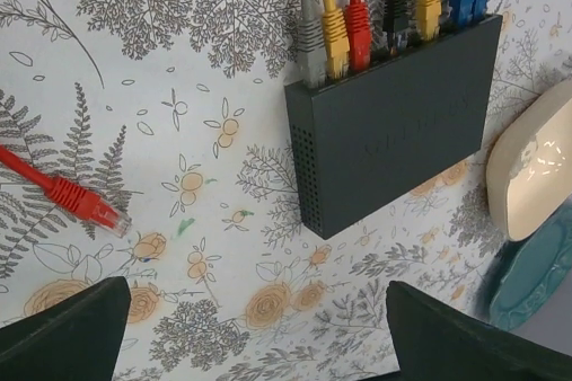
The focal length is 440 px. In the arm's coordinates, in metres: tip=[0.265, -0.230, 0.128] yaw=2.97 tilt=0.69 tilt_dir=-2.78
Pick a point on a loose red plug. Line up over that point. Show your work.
Loose red plug: at (88, 202)
Going straight down, the gripper lands at: (133, 179)
Error right in the image ≈ -0.026 m
Error up in the image ≈ -0.001 m
Image right, in the arm's axes = (cos(yaw), sin(yaw)) = (cos(2.97), sin(2.97)) = (-0.985, 0.171)
Image up, in the arm's axes = (-sin(yaw), cos(yaw)) = (-0.171, -0.985)
Move = error right * image right + error up * image up = -0.026 * (-0.985, 0.171) + (-0.001) * (-0.171, -0.985) = (0.026, -0.003) m
Goal = tip + move = (0.265, -0.230) + (0.026, -0.003) = (0.291, -0.233) m
Distance to move = sqrt(0.026^2 + (-0.003)^2) = 0.026 m
Already lined up (within 0.02 m)? 0.026 >= 0.02, so no
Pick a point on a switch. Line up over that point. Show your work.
Switch: at (395, 126)
Going straight down, the gripper lands at: (133, 179)
Error right in the image ≈ 0.159 m
Error up in the image ≈ 0.007 m
Image right, in the arm's axes = (cos(yaw), sin(yaw)) = (cos(2.97), sin(2.97)) = (-0.985, 0.171)
Image up, in the arm's axes = (-sin(yaw), cos(yaw)) = (-0.171, -0.985)
Move = error right * image right + error up * image up = 0.159 * (-0.985, 0.171) + 0.007 * (-0.171, -0.985) = (-0.158, 0.020) m
Goal = tip + move = (0.265, -0.230) + (-0.158, 0.020) = (0.107, -0.210) m
Distance to move = sqrt((-0.158)^2 + 0.020^2) = 0.159 m
Already lined up (within 0.02 m)? 0.159 >= 0.02, so no
